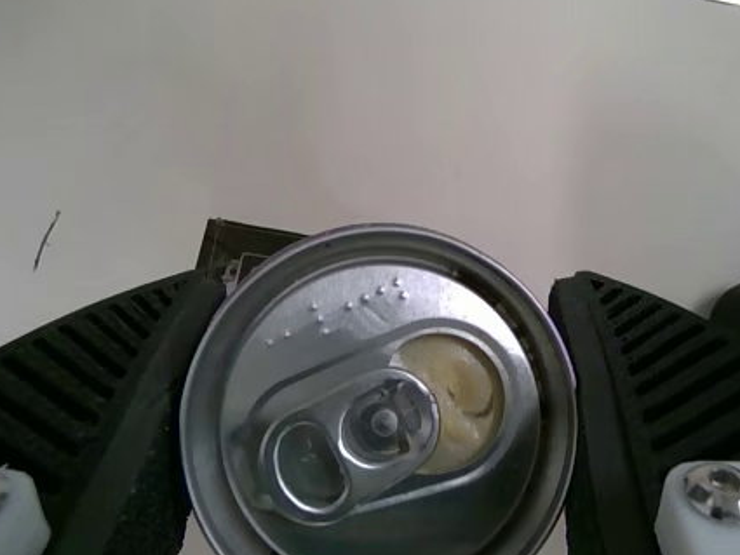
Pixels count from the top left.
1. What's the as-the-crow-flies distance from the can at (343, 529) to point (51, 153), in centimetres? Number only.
22
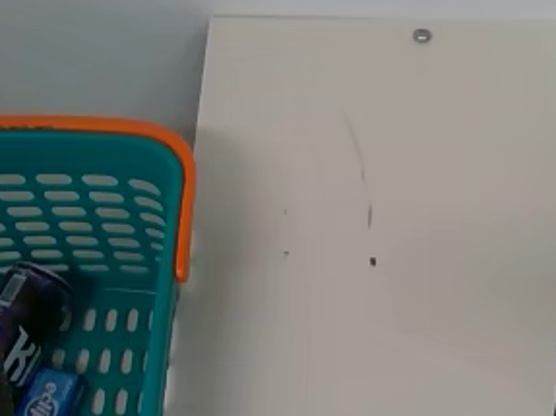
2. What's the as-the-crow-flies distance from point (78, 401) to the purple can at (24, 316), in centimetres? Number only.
8
